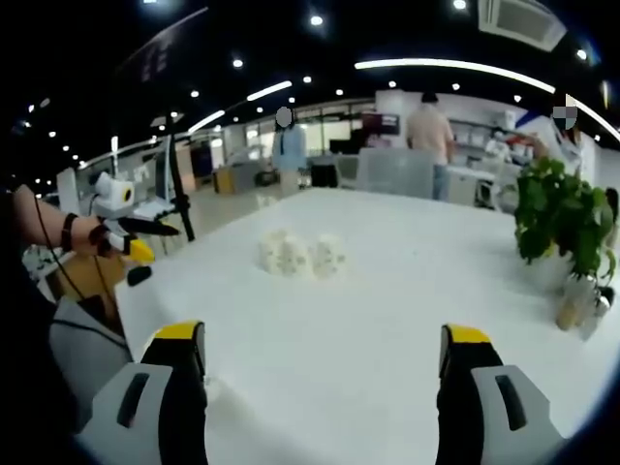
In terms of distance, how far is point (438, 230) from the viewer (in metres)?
0.618

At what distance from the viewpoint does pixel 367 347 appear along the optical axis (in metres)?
0.266

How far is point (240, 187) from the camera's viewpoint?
508.7 cm

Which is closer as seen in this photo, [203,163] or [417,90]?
[417,90]

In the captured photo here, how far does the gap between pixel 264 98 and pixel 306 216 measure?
566.8 centimetres

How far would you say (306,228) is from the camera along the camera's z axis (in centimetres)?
69.6

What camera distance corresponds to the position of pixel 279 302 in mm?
371

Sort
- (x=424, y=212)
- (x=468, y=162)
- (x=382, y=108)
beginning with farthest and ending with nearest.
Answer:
(x=382, y=108)
(x=468, y=162)
(x=424, y=212)

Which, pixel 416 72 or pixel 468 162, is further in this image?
pixel 468 162

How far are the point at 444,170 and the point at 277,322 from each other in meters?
2.262

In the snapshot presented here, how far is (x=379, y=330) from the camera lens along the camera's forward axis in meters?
0.293

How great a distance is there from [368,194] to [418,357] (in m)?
0.964

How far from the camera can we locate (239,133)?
5434 millimetres

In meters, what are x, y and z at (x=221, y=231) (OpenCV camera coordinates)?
(-0.381, -0.018, 0.729)

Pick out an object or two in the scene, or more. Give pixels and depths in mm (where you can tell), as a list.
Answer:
- tripod (179, 184): 685 mm
- plant (562, 227)

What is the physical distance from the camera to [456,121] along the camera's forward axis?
3.450 m

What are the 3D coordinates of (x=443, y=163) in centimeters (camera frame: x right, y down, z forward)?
(134.5, -79.6, 186.6)

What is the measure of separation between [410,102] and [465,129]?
1495mm
